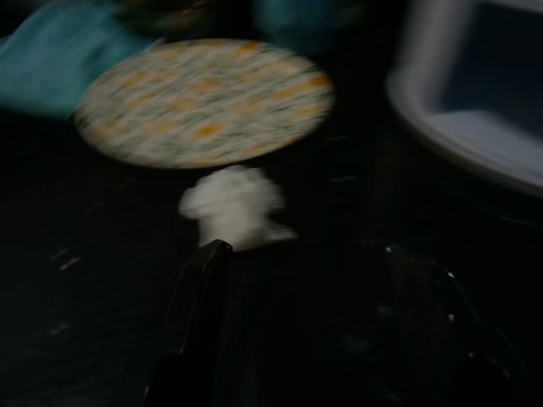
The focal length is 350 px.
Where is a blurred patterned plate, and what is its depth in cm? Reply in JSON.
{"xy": [204, 102], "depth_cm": 28.2}
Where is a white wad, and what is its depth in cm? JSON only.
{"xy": [232, 203], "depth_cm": 19.6}
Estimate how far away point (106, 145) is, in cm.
24.7
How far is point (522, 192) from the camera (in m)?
0.219
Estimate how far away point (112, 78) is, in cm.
30.4
